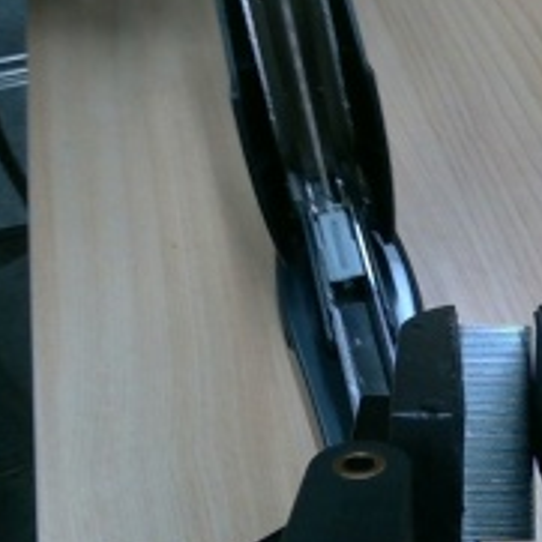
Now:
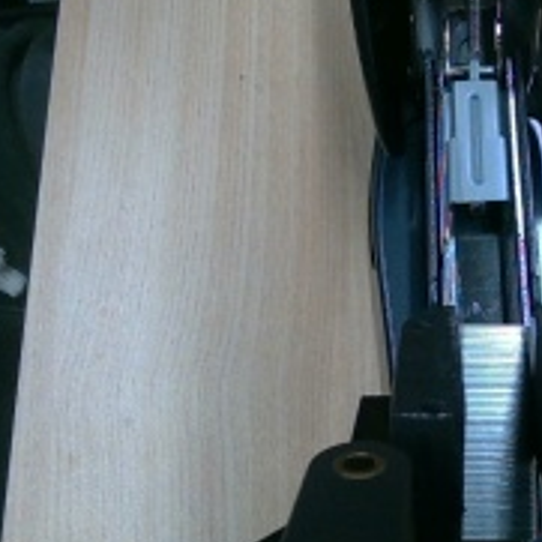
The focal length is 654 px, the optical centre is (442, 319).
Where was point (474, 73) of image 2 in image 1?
[330, 208]
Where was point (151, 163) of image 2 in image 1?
[116, 312]
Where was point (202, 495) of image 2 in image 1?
[193, 525]
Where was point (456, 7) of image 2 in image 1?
[312, 175]
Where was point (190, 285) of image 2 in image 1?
[159, 387]
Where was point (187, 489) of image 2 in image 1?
[181, 524]
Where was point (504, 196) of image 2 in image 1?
[361, 272]
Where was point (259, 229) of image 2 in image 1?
[203, 339]
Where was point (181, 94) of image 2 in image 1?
[131, 264]
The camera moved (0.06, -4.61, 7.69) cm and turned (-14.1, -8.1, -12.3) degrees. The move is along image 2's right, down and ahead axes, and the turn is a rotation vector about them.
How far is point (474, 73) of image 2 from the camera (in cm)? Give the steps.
Same point in image 1: (330, 208)
Lens distortion: small
With the camera's turn undone = (330, 208) rotated by (14.1, 8.1, 12.3) degrees = (464, 22)
Disparity in y = 22 - 73 = -51 px
Pixels from centre = 22 - 319 = -297 px
Depth = (focal length * move down - pixels from centre * move ahead) / disparity = (654 * (-4.61) - (-297) * 7.69) / (-51) = (-3014.94 - (-2283.93)) / (-51) = -731.01 / (-51) = 14.3 cm
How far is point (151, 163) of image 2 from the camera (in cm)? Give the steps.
Same point in image 1: (116, 312)
Lens distortion: small
With the camera's turn undone = (116, 312) rotated by (14.1, 8.1, 12.3) degrees = (238, 94)
Disparity in x = 238 - 151 = 87 px
Pixels from centre = 238 - 442 = -204 px
Depth = (focal length * move right - pixels from centre * move ahead) / disparity = (654 * 0.06 - (-204) * 7.69) / 87 = (39.24 - (-1568.76)) / 87 = 1608 / 87 = 18.5 cm
